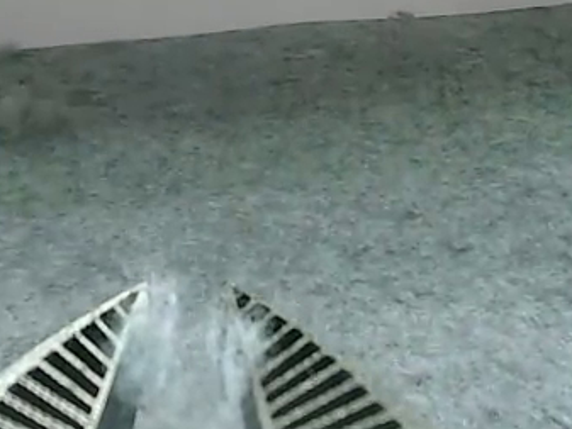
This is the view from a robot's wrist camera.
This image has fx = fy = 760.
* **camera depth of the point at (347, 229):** 34 cm
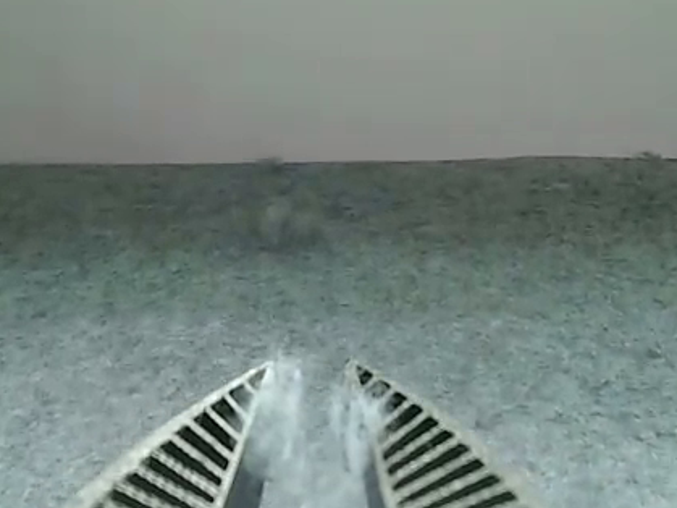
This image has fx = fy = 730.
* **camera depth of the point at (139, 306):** 36 cm
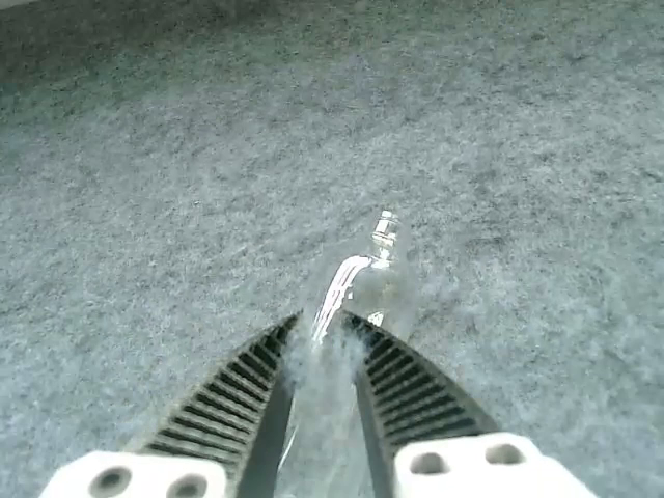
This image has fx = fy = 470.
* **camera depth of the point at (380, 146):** 24 cm
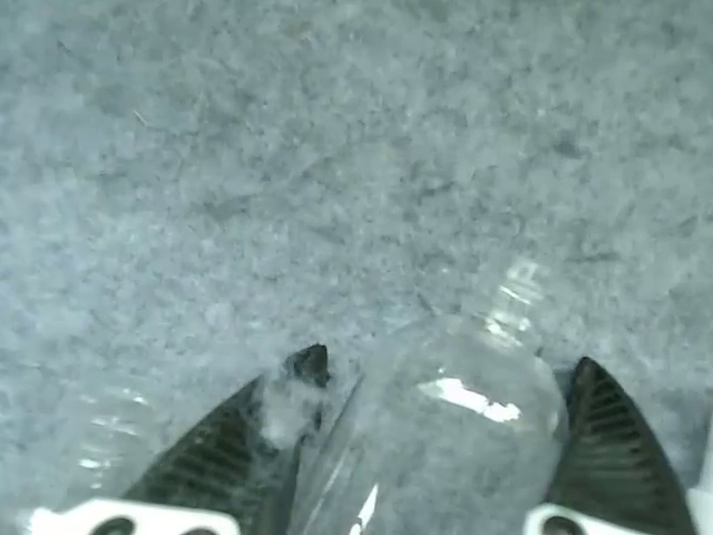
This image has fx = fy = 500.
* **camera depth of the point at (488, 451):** 12 cm
